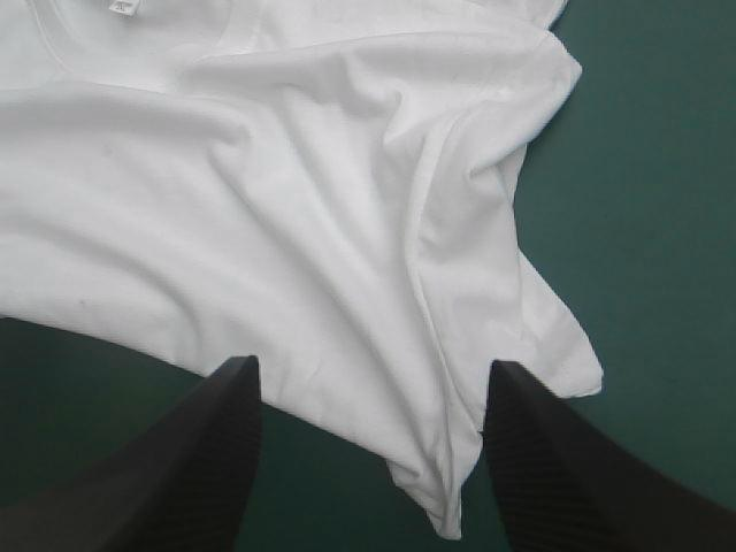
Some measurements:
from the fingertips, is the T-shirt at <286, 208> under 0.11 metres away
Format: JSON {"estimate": false}
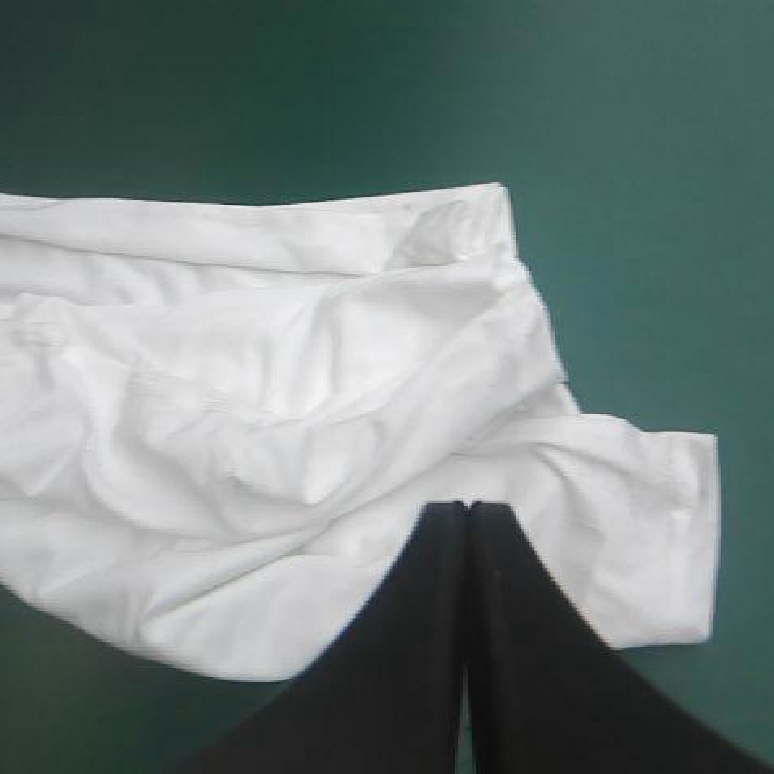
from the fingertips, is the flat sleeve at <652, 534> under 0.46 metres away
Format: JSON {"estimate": true}
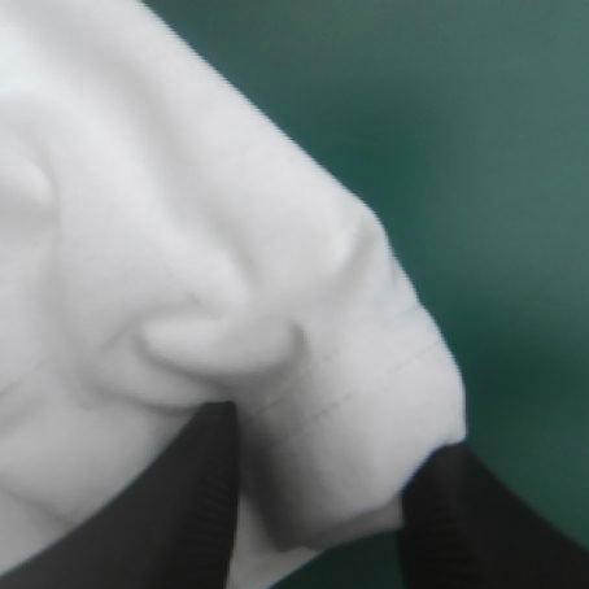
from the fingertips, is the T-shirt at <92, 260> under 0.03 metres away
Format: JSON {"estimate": false}
